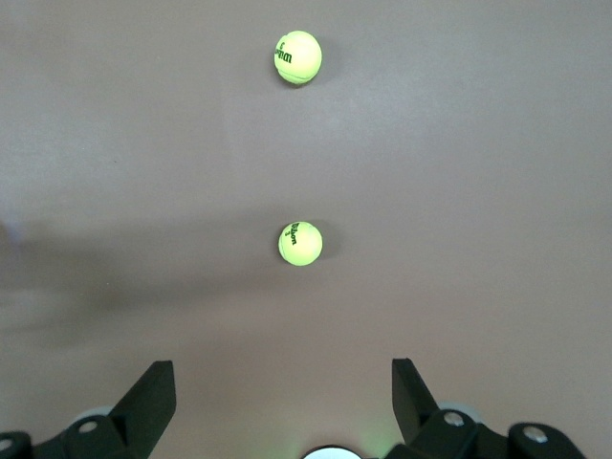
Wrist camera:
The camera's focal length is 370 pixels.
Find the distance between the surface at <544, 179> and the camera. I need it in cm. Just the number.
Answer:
59.8
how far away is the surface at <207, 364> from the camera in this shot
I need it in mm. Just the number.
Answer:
669
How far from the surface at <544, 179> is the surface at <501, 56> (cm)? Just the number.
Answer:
20.6
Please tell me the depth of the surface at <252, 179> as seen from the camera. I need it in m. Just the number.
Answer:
0.599
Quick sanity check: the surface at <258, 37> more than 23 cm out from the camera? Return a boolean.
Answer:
True
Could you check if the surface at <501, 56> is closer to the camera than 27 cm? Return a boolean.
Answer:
False
